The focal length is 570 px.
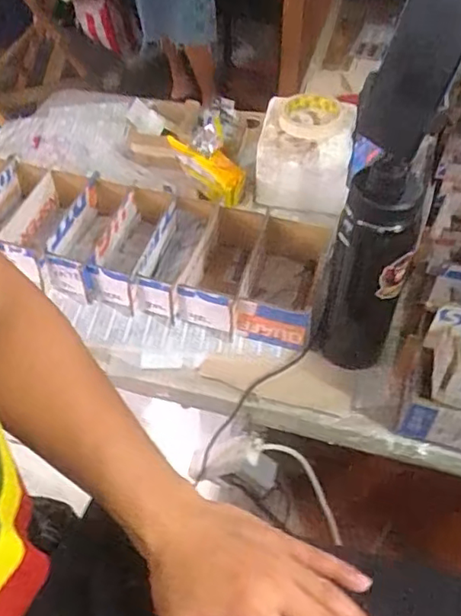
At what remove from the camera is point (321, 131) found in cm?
83.5

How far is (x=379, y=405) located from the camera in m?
0.669

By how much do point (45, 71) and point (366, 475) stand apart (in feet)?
7.153

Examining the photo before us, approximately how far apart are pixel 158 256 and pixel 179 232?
0.062m

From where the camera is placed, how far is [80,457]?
413 mm

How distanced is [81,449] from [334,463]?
1.064 m

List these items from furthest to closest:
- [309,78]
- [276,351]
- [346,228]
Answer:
1. [309,78]
2. [276,351]
3. [346,228]

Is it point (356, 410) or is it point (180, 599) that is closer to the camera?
point (180, 599)

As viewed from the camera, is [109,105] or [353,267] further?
[109,105]

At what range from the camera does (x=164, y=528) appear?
405 millimetres

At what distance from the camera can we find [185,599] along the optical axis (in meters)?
0.384

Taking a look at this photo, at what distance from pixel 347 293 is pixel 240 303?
0.131 m

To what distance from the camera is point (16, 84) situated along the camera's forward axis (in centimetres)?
259.1

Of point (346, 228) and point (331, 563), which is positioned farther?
point (346, 228)

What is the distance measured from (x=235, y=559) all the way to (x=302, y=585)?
51 millimetres

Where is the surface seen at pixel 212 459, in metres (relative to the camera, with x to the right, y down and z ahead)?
(-0.024, 0.193, 0.747)

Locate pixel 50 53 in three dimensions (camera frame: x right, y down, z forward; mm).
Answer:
(-800, -1130, 2493)

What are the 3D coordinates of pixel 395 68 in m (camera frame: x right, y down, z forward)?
(0.165, -0.240, 0.568)

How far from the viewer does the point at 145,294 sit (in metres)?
0.724

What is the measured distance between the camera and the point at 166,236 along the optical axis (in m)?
0.810

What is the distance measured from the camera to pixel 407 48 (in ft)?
1.742

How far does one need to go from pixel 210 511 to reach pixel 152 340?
0.353 m

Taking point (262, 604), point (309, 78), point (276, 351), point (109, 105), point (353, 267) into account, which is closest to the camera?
point (262, 604)
